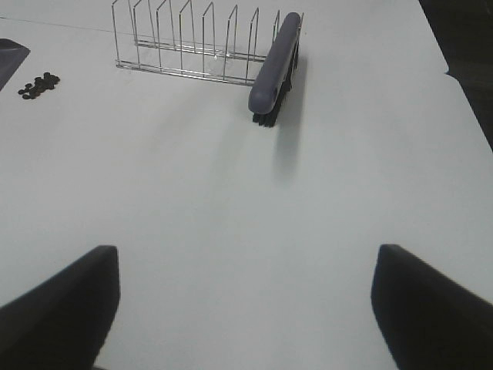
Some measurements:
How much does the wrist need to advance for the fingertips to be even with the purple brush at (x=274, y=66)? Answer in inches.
14.4
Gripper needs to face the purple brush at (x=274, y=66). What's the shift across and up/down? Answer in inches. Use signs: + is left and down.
-1.6, -1.0
